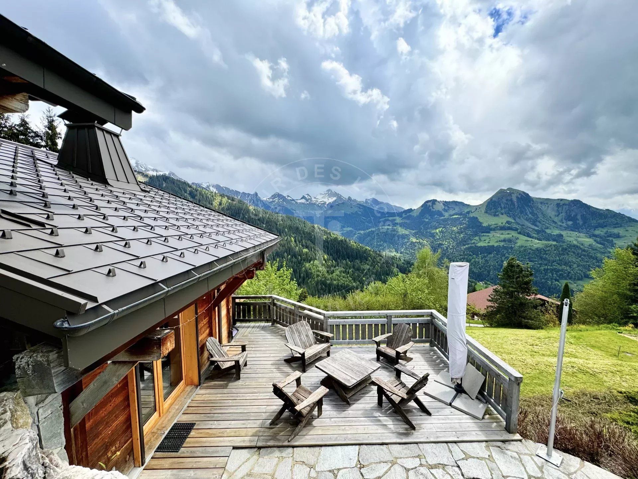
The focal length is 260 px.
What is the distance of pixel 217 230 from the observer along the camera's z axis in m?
4.55

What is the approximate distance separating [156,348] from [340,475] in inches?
120

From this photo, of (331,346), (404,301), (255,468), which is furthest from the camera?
(404,301)

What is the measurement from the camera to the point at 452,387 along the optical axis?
16.5 feet

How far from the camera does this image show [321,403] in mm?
4414

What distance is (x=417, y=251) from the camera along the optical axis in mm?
23172

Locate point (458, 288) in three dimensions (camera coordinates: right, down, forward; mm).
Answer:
(2690, 942, 4934)

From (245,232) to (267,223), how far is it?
3599 cm

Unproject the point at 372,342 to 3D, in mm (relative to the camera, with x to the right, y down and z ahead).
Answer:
(1589, 3045, 7551)

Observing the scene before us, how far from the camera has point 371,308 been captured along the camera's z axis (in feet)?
55.1

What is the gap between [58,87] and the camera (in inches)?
135

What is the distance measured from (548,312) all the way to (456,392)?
91.8ft

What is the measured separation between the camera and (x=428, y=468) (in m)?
3.41

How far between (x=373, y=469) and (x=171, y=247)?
3.81 meters

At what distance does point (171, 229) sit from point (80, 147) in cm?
323

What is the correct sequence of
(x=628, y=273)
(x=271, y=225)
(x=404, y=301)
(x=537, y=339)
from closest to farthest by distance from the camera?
(x=537, y=339) < (x=404, y=301) < (x=628, y=273) < (x=271, y=225)

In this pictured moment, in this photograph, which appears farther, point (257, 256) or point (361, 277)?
point (361, 277)

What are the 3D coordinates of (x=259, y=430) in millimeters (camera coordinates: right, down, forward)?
(-945, 3014, 4020)

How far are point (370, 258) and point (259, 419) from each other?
34671 mm

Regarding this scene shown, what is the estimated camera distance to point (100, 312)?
120 cm

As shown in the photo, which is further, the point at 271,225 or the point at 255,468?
the point at 271,225

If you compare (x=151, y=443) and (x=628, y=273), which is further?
(x=628, y=273)

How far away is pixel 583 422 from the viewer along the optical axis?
4.39 metres
